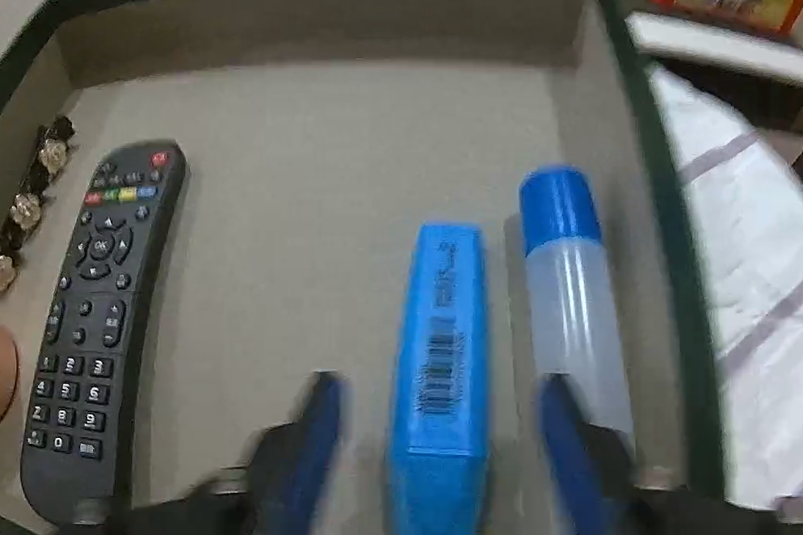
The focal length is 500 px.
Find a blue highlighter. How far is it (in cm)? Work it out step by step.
Location: (443, 370)
Edge pixels: (392, 399), (488, 401)
Size in the image = √((488 - 392)² + (401 - 399)²) = 96 px
True size ≈ 2.6 cm
Distance from the camera = focal length · true size / size in the image = 500 · 2.6 / 96 = 13.5 cm
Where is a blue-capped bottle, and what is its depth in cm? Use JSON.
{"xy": [571, 289], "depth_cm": 13.8}
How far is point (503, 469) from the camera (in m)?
0.137
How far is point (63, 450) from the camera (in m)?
0.116
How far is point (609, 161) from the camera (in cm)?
16.3
